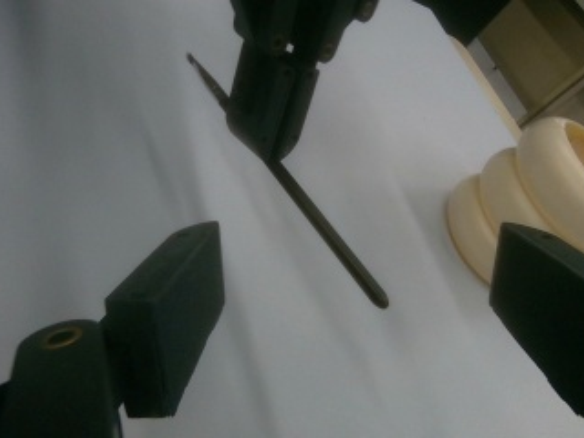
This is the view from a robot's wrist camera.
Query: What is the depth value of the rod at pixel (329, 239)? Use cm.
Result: I'd estimate 15.0 cm.
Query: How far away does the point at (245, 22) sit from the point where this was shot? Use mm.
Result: 131 mm, roughly.
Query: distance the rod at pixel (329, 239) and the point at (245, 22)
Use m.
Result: Somewhere around 0.080 m.
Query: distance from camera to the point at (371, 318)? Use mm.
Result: Approximately 216 mm.
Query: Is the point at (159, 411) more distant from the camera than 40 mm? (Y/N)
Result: Y
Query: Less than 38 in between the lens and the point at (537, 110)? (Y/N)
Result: N
